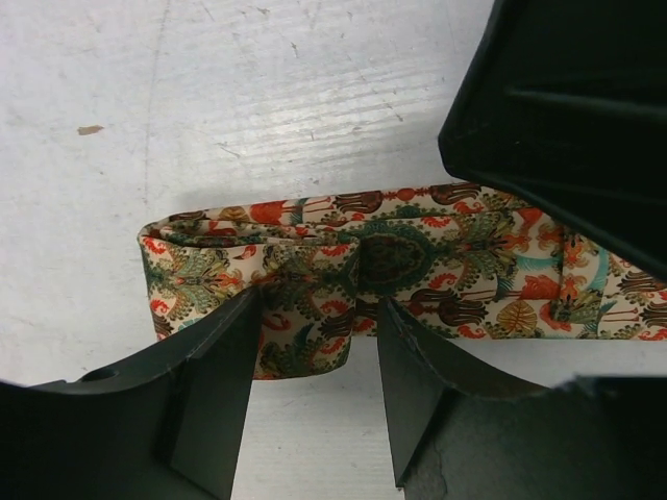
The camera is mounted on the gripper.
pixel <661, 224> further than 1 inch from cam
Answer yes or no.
Yes
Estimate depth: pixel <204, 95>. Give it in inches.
The depth of pixel <204, 95> is 6.4 inches.
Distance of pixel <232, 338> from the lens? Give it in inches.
Seen from the camera, pixel <232, 338> lies at a depth of 4.3 inches.
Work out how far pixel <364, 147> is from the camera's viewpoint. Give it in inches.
Measured from the camera, pixel <364, 147> is 6.2 inches away.
